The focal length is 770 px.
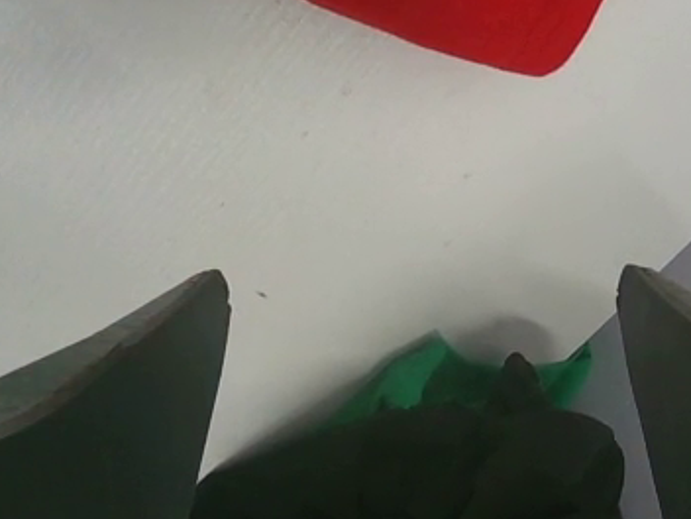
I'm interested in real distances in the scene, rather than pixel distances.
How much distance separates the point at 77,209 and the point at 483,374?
23.0 cm

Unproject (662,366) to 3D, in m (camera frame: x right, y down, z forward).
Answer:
(0.051, 0.017, 0.120)

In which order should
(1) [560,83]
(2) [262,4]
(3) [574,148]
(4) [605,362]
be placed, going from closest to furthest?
1. (2) [262,4]
2. (1) [560,83]
3. (3) [574,148]
4. (4) [605,362]

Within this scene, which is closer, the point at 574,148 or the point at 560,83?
the point at 560,83

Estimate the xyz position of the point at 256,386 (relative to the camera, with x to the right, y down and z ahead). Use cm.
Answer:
(-3.4, 4.9, 31.2)

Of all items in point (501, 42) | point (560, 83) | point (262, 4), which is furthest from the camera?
point (560, 83)

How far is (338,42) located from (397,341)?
0.158 meters

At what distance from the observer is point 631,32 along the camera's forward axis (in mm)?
261

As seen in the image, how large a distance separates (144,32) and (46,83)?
26 millimetres

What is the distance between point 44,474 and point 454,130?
0.644 feet

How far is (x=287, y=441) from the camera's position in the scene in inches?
13.76

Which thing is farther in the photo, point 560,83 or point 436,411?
point 436,411

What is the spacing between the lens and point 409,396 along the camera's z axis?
1.084 feet

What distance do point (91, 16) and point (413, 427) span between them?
0.705 ft

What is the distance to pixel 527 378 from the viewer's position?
349mm

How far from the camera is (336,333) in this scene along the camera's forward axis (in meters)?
0.310

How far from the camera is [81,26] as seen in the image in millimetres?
179

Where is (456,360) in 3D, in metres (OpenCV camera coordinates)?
(0.053, 0.048, 0.364)

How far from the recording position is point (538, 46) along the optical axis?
0.243 metres

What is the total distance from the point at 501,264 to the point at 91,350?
24.3 centimetres

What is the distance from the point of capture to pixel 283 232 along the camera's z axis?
257mm

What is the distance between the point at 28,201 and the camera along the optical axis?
0.677 feet

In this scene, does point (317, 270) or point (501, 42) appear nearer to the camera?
point (501, 42)
